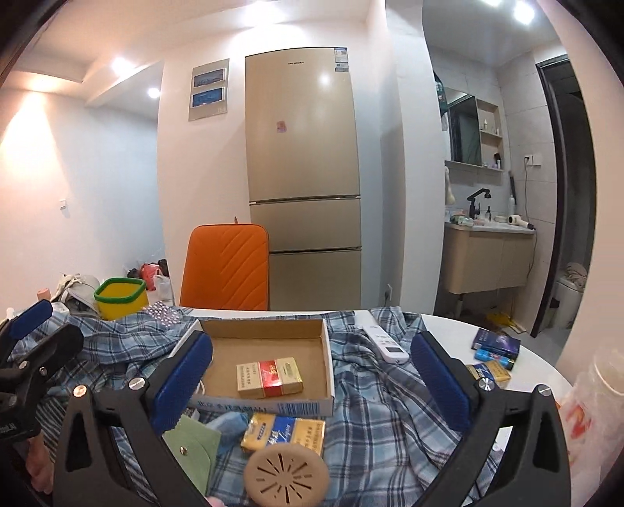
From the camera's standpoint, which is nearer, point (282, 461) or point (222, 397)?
point (282, 461)

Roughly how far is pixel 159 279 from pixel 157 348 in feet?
7.576

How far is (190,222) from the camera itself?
1.617 meters

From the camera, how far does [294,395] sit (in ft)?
0.950

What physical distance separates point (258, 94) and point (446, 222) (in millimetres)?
1209

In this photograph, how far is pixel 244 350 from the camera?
0.385 metres

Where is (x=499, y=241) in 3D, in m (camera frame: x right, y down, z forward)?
(1.137, -0.130, 1.128)

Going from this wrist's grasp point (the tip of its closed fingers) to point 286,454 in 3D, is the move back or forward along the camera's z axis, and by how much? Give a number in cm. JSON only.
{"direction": "forward", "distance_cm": 3.8}

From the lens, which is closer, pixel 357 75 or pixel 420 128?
pixel 420 128

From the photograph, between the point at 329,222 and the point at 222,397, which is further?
the point at 329,222

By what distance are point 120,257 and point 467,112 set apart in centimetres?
391.5

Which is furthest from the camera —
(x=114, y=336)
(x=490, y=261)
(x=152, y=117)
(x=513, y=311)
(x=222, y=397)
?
(x=152, y=117)

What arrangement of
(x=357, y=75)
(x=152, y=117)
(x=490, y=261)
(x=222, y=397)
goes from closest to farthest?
(x=222, y=397)
(x=490, y=261)
(x=357, y=75)
(x=152, y=117)

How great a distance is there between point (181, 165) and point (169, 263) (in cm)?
79.1

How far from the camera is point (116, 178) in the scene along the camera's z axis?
2.095m

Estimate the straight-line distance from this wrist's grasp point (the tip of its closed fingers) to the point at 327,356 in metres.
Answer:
0.208

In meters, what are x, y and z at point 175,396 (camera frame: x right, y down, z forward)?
(-0.049, 0.048, 0.066)

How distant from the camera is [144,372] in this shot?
30.4 cm

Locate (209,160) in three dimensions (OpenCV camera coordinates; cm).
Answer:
(-72.9, -72.6, 148.3)

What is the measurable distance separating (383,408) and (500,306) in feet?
6.978

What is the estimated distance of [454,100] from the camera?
1242 millimetres

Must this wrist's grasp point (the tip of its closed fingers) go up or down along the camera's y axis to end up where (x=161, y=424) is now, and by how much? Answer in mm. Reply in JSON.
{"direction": "down", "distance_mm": 16}

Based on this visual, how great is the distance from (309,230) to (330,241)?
0.111 meters

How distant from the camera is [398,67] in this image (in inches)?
35.63

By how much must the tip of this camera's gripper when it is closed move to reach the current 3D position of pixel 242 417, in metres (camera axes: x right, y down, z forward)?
(-0.077, 0.133, 0.087)

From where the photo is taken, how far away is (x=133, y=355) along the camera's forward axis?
298 millimetres

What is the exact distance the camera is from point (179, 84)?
1.286 m
